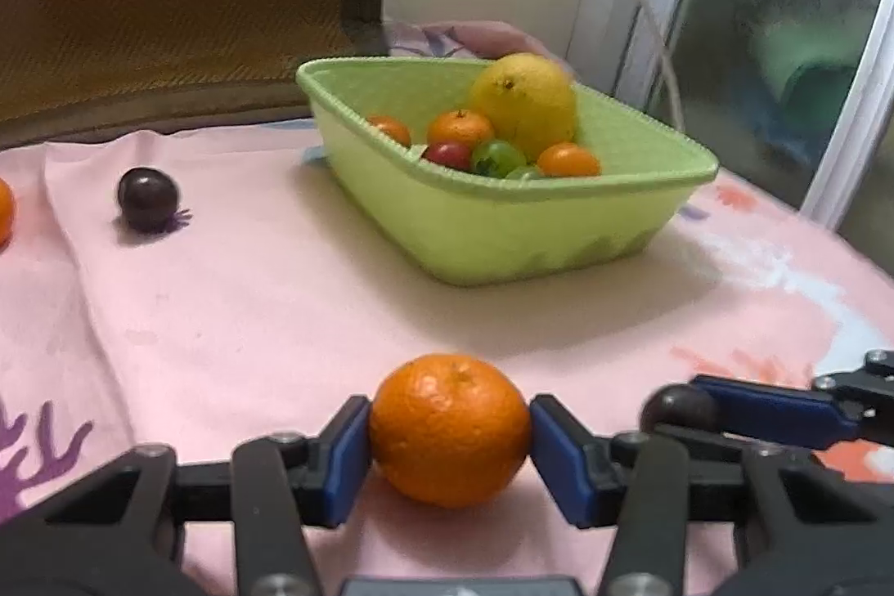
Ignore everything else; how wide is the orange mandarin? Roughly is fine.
4 cm.
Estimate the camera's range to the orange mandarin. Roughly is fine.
13 cm.
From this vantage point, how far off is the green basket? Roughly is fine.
22 cm.
